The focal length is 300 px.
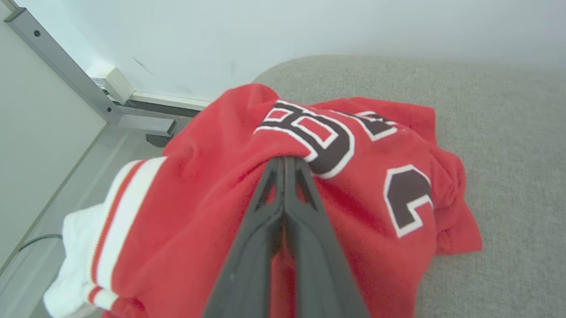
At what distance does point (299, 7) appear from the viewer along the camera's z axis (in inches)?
16.49

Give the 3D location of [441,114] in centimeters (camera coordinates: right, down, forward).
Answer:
(14.2, -4.0, 26.4)

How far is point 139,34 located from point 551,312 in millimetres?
665

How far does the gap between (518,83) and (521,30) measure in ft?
0.42

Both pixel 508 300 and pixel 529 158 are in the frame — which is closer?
pixel 508 300

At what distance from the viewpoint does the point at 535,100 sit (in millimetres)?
262

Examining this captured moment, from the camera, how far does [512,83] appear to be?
27.6 cm

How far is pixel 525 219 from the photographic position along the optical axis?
192 millimetres

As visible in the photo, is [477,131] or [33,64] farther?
[33,64]

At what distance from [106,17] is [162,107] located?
0.722 ft

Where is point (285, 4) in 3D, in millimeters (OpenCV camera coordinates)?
(3, -221, 421)

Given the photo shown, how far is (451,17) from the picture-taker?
1.187 ft

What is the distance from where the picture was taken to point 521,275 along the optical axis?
173 millimetres

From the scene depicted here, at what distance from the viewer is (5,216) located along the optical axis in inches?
22.86

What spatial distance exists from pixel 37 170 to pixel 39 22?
304mm

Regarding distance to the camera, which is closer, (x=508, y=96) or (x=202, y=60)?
(x=508, y=96)

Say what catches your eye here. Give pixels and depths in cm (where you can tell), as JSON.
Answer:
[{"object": "garment", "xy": [194, 211]}, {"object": "metal rail", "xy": [64, 67], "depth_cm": 62.0}]

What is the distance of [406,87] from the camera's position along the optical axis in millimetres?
294
